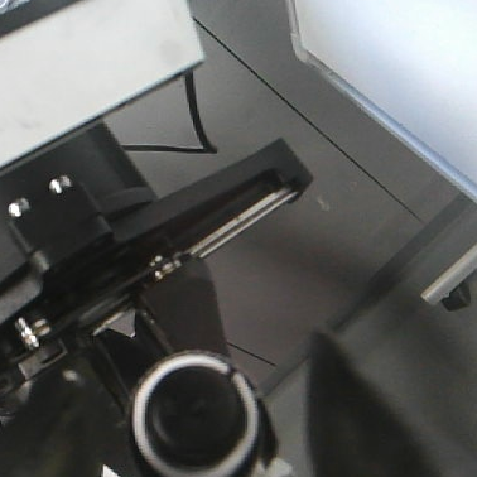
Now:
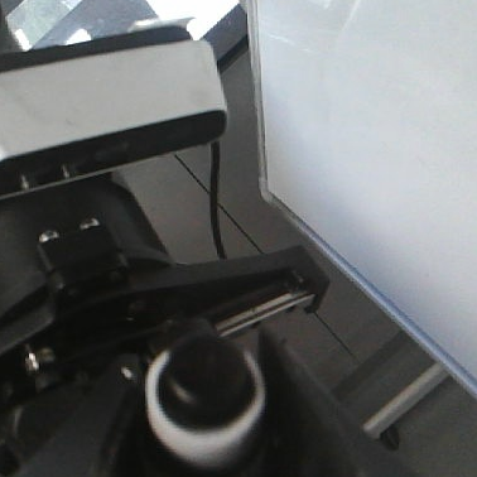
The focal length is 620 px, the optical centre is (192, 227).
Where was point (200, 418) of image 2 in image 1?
moved
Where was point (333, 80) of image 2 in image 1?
out of view
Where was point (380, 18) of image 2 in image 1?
out of view
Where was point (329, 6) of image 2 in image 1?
out of view
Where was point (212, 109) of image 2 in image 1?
moved
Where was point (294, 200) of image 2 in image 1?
[330, 53]
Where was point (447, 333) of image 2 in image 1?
out of view
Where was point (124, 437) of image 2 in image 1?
on the gripper
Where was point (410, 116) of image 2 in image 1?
out of view
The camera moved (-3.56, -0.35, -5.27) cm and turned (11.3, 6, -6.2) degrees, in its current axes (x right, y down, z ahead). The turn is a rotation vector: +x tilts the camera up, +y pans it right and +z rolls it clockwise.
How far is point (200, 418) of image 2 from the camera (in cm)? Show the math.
In image 1: it moved, so can't triangulate
Depth ~ 8.7 cm
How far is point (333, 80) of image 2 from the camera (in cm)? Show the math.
In image 1: out of view, so can't triangulate
Depth ~ 55.7 cm
